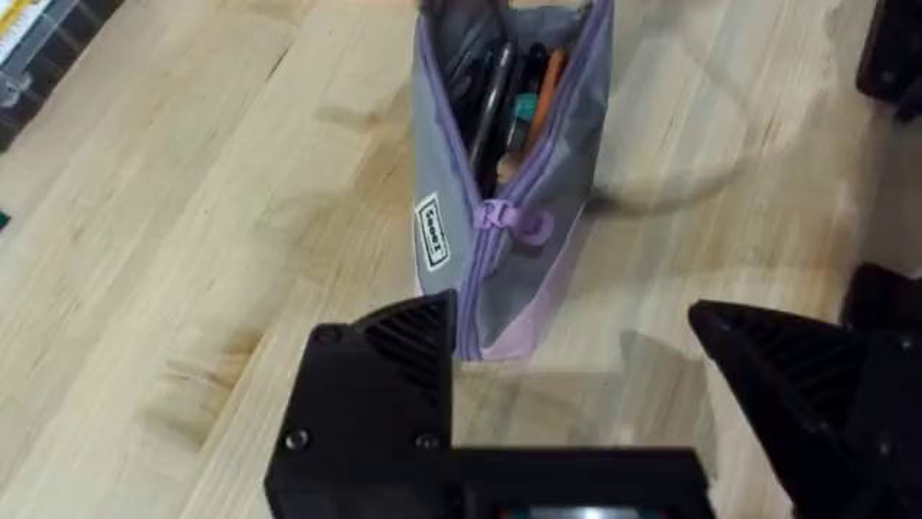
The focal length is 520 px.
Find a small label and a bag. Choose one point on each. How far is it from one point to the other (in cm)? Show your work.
Small label: at (430, 224), depth ≈ 28.9 cm
Bag: at (491, 242), depth ≈ 24.5 cm
Gap across the image ≈ 3.3 cm
Depth gap = 28.9 - 24.5 = 4.4 cm
Distance = √(gap across the image² + depth gap²) = √(3.3² + 4.4²) = 5.5 cm
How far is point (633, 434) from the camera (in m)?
0.303
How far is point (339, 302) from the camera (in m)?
0.328
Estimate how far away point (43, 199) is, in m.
0.354
